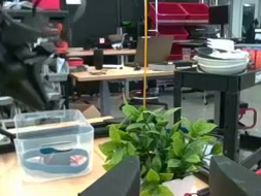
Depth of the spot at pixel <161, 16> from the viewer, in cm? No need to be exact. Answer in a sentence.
The z-distance from the camera to the spot at pixel <161, 16> is 463 cm.
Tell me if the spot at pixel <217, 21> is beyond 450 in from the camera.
No.
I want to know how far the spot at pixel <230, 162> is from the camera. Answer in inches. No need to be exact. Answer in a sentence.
The spot at pixel <230, 162> has a depth from the camera of 4 in.
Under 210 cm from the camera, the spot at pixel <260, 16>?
No.
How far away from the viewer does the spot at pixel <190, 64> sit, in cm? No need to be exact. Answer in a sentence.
The estimated depth of the spot at pixel <190, 64> from the camera is 264 cm.
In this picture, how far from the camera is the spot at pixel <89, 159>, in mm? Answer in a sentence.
The camera is separated from the spot at pixel <89, 159> by 594 mm.
